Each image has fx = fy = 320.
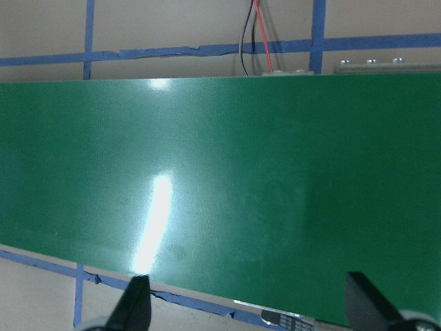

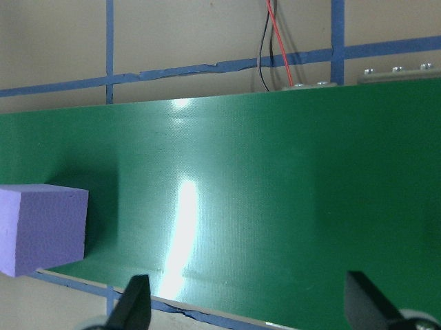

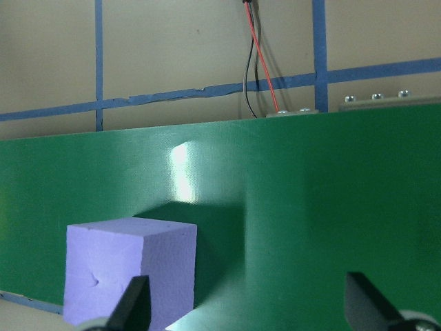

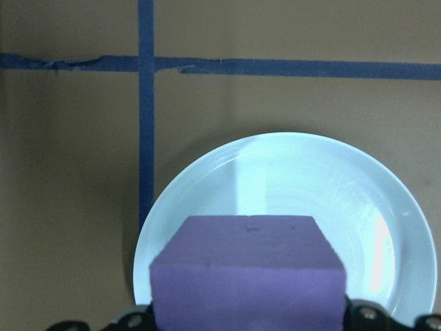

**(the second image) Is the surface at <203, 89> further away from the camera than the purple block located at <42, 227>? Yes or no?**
yes

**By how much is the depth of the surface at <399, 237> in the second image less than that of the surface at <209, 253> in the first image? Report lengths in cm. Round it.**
4 cm

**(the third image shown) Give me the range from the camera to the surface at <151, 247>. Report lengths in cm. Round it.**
~18 cm

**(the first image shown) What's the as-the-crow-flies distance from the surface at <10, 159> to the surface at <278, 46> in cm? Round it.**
~26 cm

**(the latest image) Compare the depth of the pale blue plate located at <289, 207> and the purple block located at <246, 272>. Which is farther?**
the pale blue plate

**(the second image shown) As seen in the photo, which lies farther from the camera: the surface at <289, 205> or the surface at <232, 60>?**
the surface at <232, 60>

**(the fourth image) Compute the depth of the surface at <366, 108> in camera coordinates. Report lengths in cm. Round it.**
~21 cm

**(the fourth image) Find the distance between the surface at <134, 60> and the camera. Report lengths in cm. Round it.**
~21 cm

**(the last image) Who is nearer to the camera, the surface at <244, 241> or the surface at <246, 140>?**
the surface at <244, 241>

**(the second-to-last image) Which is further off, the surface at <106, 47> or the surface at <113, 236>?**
the surface at <106, 47>

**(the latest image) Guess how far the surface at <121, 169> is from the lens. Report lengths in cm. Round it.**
~22 cm

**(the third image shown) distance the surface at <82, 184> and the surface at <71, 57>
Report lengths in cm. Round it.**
~18 cm

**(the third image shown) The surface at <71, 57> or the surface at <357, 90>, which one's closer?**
the surface at <357, 90>

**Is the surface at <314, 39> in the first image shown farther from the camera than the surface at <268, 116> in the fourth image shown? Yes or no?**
yes

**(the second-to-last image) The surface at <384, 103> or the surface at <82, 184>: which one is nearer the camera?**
the surface at <384, 103>

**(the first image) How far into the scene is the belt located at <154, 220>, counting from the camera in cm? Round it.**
~24 cm

